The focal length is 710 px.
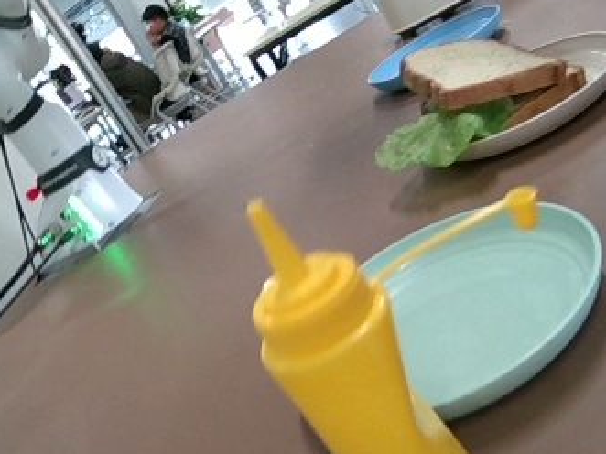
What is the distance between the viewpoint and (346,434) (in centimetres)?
22.6

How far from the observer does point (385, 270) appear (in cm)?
48.3

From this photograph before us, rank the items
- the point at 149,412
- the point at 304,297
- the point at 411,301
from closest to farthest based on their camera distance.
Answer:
the point at 304,297
the point at 411,301
the point at 149,412

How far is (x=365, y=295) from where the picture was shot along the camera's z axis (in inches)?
8.67

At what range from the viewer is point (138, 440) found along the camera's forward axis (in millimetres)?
520

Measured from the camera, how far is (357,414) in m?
0.221

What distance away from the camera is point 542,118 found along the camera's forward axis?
0.584 m

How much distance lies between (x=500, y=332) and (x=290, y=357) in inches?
8.40

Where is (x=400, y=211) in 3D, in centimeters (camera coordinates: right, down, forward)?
(8.4, -1.3, 63.1)

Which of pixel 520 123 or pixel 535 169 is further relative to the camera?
pixel 520 123

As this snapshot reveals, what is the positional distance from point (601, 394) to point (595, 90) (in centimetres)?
34.3

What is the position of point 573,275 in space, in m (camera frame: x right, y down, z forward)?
(0.150, 0.027, 0.401)

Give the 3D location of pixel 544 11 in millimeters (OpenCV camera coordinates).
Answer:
(307, -273, 938)

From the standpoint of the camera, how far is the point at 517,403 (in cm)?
34.8

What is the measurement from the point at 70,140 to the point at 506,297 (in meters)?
0.954

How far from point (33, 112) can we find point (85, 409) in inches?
27.29

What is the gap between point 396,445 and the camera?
22.7cm

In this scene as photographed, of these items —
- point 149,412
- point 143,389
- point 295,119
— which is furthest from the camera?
point 295,119

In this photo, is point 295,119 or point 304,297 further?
point 295,119

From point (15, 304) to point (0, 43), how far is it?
0.420 meters

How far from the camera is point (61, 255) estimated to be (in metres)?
1.220

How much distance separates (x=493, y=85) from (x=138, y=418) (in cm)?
40.6

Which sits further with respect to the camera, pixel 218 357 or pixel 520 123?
pixel 520 123
